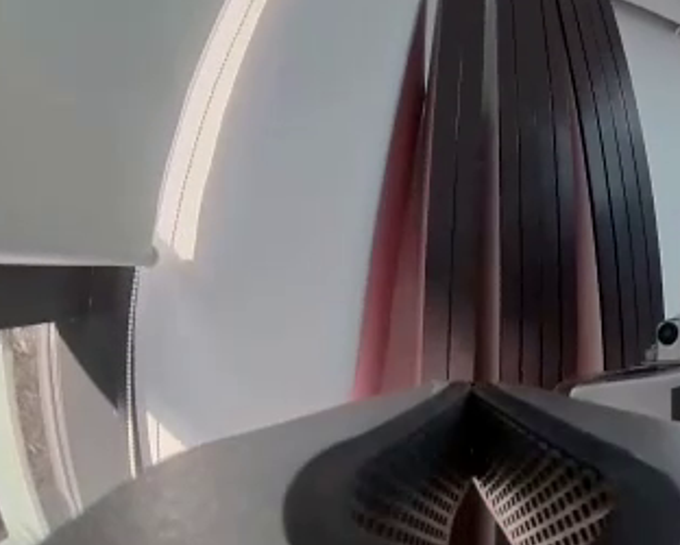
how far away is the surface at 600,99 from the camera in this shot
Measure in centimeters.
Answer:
Estimated at 38.6 centimeters.
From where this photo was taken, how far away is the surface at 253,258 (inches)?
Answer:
14.2 inches from the camera.
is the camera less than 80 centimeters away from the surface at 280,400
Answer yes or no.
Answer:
Yes.
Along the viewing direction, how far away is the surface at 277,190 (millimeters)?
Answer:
356 millimeters, roughly.
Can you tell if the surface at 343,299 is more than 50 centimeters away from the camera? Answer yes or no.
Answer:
No.
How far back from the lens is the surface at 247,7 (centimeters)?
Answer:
Somewhere near 35.7 centimeters.
